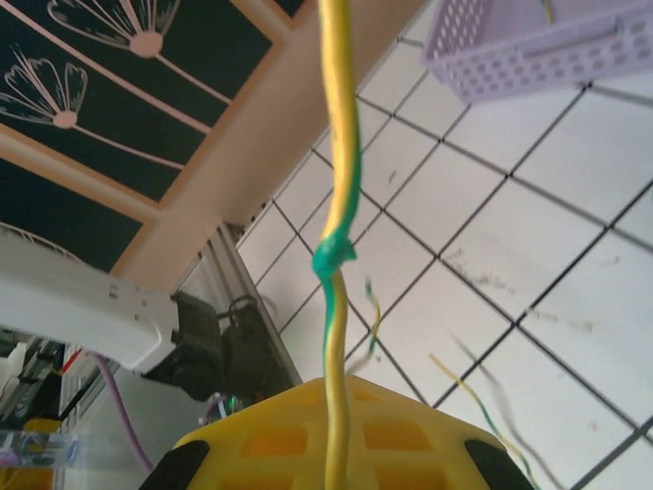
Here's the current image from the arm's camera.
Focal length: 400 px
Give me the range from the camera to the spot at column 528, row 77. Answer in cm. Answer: Roughly 36.7 centimetres from the viewpoint.
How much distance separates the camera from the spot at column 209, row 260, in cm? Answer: 69.0 centimetres.
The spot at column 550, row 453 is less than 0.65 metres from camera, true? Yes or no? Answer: Yes.
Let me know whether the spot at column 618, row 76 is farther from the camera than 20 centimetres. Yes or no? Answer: Yes.
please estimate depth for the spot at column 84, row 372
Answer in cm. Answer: Approximately 85.0 centimetres.
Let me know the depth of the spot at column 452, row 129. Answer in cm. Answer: I'd say 44.4 centimetres.
